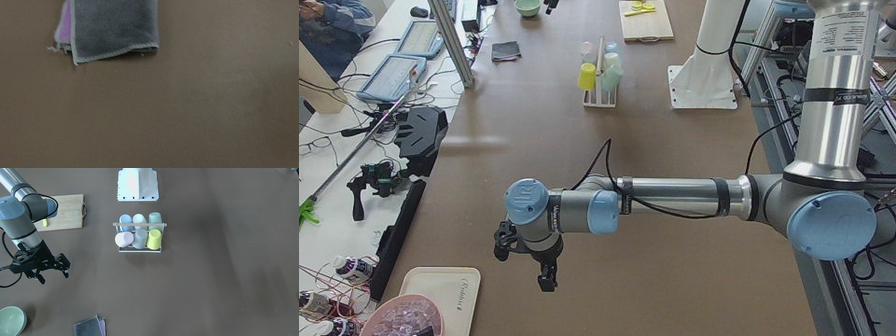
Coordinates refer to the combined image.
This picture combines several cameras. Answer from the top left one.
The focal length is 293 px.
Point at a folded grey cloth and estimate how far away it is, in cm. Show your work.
Position in the image: (112, 15)
Endpoints: (60, 20), (157, 16)
Size in pixels = √((157 - 60)² + (20 - 16)²) = 97 px
Physical size ≈ 12.7 cm
Distance = focal length · physical size / size in pixels = 293 · 12.7 / 97 = 38.4 cm
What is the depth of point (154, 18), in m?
0.368
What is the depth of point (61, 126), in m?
0.323
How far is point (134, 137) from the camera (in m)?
0.313
